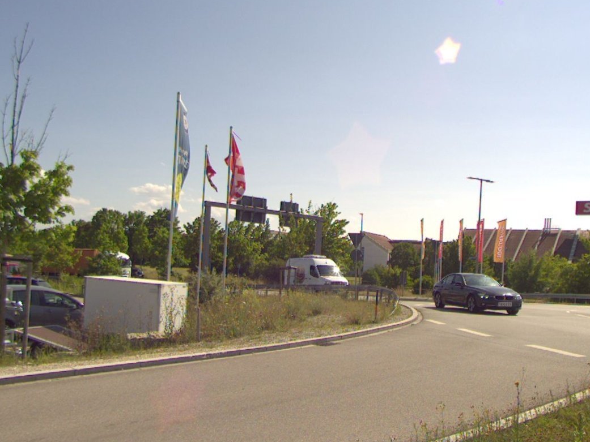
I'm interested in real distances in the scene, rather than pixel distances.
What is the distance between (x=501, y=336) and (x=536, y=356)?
257 centimetres

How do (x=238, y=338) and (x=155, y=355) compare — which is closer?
(x=155, y=355)

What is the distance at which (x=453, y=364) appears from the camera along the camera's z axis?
27.0ft

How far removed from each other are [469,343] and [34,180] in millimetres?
8398

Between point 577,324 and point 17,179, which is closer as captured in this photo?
point 17,179

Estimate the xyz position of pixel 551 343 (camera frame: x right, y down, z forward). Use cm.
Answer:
(487, 223, 1045)

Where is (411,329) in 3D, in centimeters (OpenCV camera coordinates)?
(263, 235, 1243)

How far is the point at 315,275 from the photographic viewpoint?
35.7 meters

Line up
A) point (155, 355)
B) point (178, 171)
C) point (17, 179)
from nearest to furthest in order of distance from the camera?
point (155, 355) < point (17, 179) < point (178, 171)

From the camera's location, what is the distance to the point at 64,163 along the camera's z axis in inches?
386

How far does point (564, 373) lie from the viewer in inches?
290

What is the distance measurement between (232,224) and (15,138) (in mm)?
69856

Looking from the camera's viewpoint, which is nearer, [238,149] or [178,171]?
[178,171]

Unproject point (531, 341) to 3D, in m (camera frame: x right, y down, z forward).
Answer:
(4.54, 2.24, 10.60)

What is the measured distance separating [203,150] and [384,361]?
2015cm

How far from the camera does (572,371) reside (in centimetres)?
757

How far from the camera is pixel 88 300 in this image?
15629 millimetres

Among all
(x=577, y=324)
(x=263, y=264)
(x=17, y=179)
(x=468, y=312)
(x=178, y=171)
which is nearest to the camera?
(x=17, y=179)

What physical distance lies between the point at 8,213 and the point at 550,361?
363 inches

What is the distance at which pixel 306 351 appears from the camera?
8876 millimetres

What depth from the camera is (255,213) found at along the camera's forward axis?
156 ft

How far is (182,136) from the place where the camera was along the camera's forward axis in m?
19.8

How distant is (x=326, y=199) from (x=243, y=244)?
1580 cm
